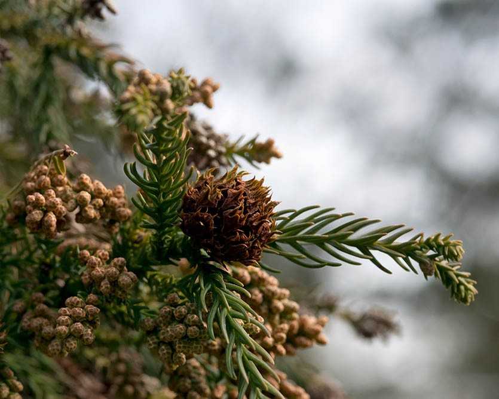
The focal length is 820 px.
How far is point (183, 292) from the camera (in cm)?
17.2
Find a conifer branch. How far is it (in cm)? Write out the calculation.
Pixel: (366, 243)
Opposite edges: (276, 226), (475, 281)
Apparent size = √((475 - 276)² + (281 - 226)²) = 206 px
True size ≈ 4.5 cm
Depth = focal length × true size / apparent size = 820 × 4.5 / 206 = 17.9 cm
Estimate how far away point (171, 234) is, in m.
0.180
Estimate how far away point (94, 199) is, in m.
0.188
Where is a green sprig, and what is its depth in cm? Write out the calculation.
Pixel: (161, 178)
Opposite edges: (158, 258), (164, 117)
Apparent size = √((164 - 158)² + (258 - 117)²) = 141 px
True size ≈ 2.9 cm
Depth = focal length × true size / apparent size = 820 × 2.9 / 141 = 16.9 cm
